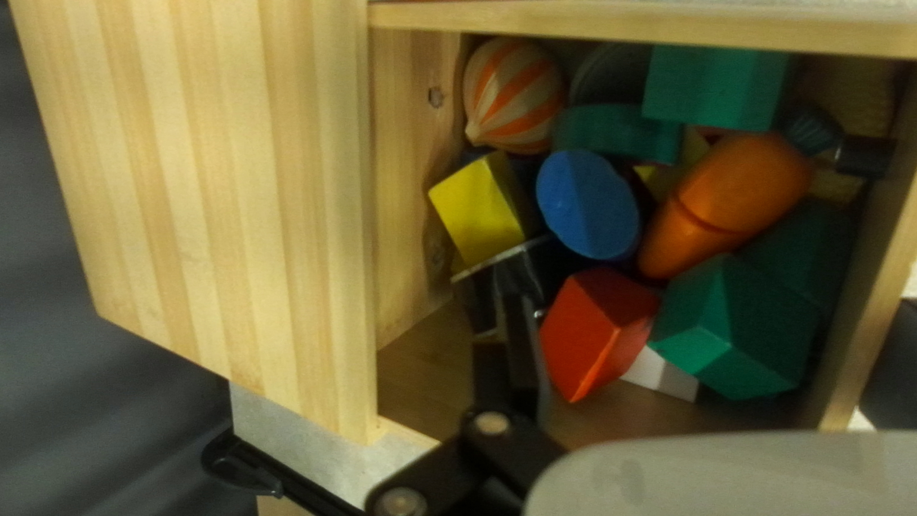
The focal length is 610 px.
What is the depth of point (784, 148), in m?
0.176
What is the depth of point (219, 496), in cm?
80.3
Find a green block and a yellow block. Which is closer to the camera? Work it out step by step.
Green block: at (603, 127), depth ~ 20.7 cm
Yellow block: at (479, 199), depth ~ 24.3 cm
Comparison: 20.7 < 24.3
Closer to the camera: green block
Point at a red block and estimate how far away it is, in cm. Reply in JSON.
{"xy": [596, 328], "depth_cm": 21.0}
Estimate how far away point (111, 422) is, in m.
0.617
